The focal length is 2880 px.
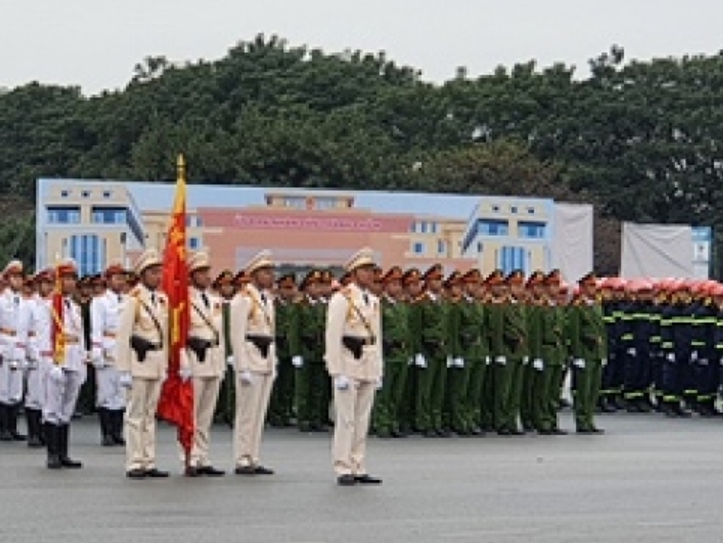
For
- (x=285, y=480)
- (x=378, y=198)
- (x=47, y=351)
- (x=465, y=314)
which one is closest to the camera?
(x=285, y=480)

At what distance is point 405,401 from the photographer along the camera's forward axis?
34.0 m

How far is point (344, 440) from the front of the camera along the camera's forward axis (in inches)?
920

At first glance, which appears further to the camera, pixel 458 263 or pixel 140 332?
pixel 458 263

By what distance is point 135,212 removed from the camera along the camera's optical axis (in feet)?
135

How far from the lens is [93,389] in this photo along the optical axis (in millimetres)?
36042

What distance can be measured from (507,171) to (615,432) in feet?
118

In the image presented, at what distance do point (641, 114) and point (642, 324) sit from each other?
118 feet

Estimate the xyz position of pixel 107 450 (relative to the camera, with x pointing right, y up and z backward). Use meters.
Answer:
(-2.59, -1.83, -29.29)

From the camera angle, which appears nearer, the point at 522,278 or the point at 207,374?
the point at 207,374

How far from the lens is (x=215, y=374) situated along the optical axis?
25.1 meters

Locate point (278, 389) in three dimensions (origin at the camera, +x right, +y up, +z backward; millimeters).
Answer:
(-1028, -1456, -35674)

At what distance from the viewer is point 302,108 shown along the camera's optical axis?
78.7 meters

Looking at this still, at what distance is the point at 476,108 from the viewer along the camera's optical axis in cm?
7917

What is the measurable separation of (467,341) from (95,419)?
5.47 metres

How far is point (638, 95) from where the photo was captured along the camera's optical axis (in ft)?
254

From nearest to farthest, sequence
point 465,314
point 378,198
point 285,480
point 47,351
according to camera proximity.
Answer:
1. point 285,480
2. point 47,351
3. point 465,314
4. point 378,198

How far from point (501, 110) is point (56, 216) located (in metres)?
39.5

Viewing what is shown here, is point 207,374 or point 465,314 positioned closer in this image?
point 207,374

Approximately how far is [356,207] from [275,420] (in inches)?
400

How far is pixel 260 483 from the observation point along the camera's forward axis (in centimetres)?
2368

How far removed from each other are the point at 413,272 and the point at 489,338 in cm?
131

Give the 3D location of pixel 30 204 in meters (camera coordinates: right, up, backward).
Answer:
(-9.03, 1.83, -78.51)
